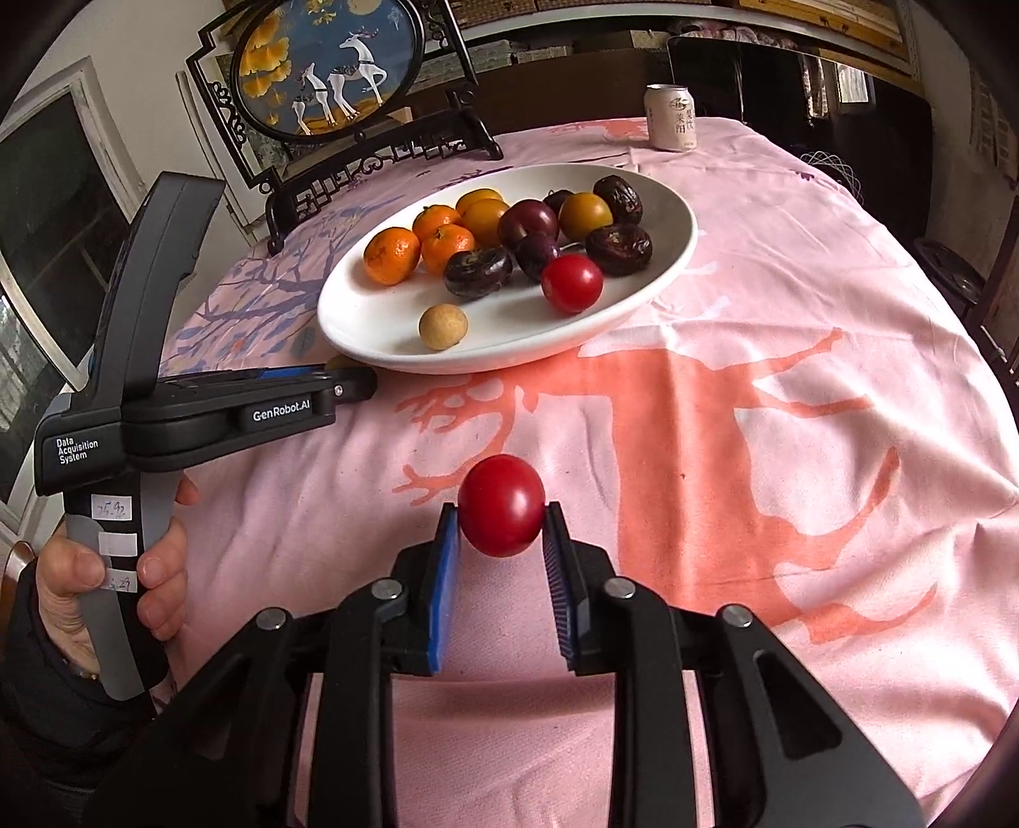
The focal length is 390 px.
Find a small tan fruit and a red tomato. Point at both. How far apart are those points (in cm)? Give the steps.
Small tan fruit: at (444, 323), depth ≈ 19.3 cm
Red tomato: at (500, 501), depth ≈ 11.1 cm
Difference in the image plane ≈ 7.7 cm
Depth difference = 19.3 - 11.1 = 8.2 cm
Total distance = √(difference in the image plane² + depth difference²) = √(7.7² + 8.2²) = 11.2 cm
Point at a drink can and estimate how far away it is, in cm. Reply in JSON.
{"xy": [667, 104], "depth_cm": 32.6}
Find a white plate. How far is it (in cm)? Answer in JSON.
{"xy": [369, 323], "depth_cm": 24.2}
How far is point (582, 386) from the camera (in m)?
0.177
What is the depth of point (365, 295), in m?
0.266
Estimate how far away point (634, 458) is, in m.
0.147
